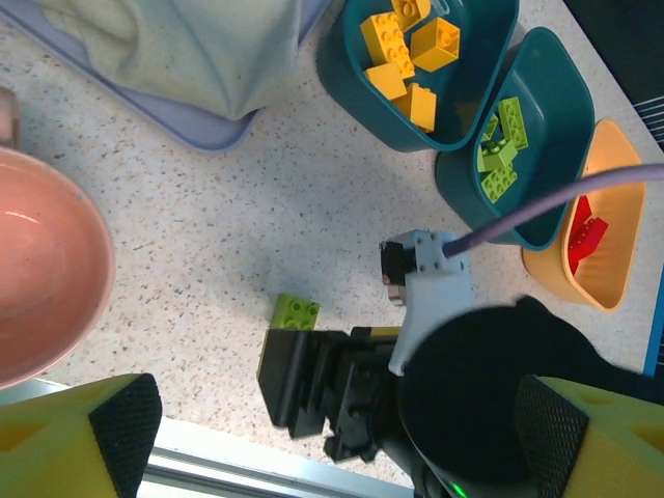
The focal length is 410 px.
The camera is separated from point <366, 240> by 398 mm.
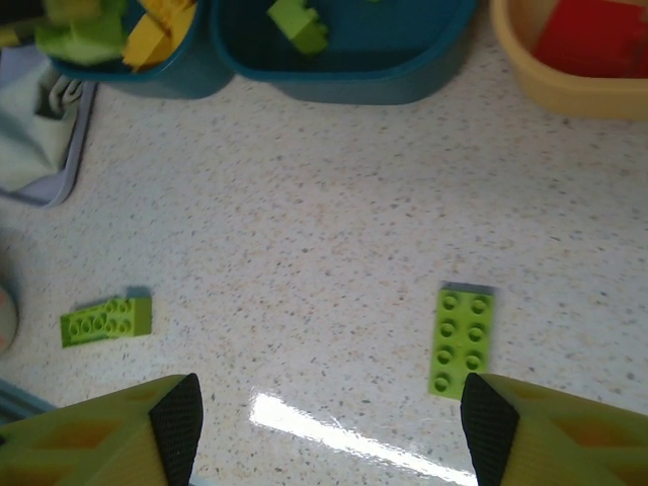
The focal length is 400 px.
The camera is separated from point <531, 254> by 230 mm.
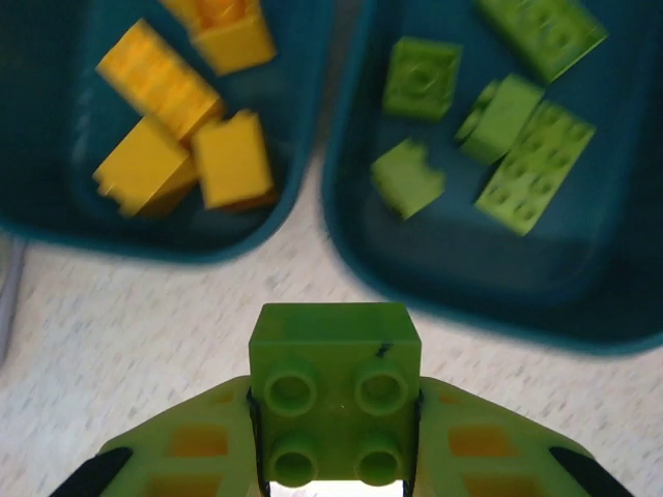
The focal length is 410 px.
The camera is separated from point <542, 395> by 223 mm.
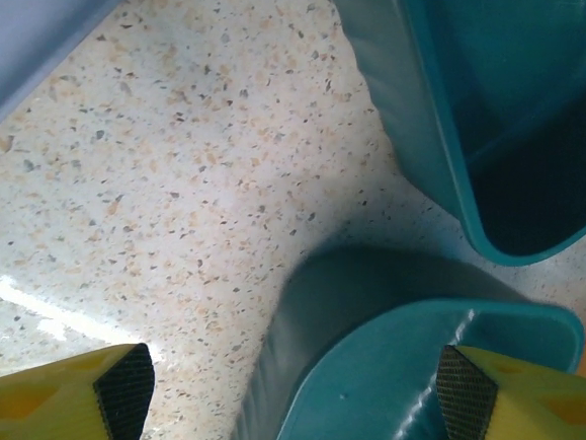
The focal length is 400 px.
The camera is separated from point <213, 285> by 188 mm.
